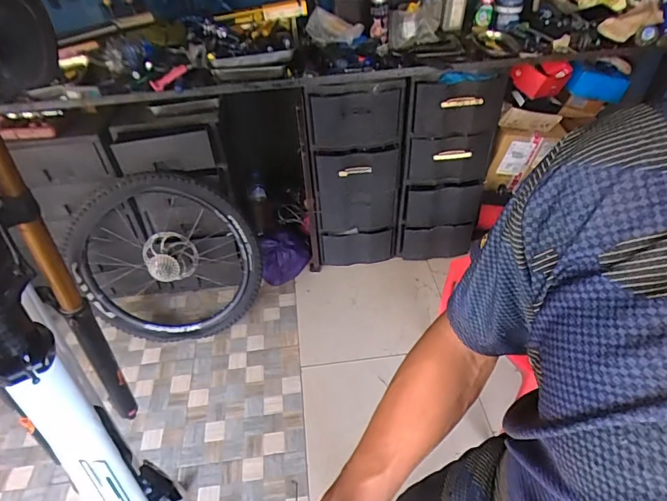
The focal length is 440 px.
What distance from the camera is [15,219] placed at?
713mm

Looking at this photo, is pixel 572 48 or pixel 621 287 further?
pixel 572 48

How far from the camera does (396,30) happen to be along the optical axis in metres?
1.54

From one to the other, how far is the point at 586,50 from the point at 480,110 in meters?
0.39

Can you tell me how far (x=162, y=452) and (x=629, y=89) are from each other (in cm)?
208.7

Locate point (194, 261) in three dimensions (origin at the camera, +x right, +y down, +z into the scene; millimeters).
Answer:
(-520, 40, 1629)

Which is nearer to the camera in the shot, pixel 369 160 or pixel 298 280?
pixel 369 160

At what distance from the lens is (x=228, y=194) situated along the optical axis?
4.907 feet

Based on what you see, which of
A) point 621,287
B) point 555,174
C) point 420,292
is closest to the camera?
point 621,287

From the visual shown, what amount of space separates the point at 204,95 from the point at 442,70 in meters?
0.76

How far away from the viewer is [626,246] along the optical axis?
21.7 cm

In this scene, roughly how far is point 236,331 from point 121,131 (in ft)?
2.69

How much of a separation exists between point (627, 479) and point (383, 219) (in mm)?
1589

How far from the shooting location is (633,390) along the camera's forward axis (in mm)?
202

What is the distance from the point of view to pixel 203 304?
1790 millimetres

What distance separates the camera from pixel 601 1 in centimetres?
156.0

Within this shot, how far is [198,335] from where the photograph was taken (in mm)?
1698

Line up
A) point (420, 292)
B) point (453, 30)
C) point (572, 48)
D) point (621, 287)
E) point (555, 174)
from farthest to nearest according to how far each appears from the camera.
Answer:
point (420, 292) → point (453, 30) → point (572, 48) → point (555, 174) → point (621, 287)

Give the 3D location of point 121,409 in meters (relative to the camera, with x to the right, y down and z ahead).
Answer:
(-0.507, 0.380, 1.044)

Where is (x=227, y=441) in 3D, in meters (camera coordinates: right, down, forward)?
(-0.344, 0.617, 1.415)

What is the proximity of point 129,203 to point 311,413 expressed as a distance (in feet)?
3.16

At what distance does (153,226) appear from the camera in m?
1.61

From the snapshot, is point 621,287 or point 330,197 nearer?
point 621,287
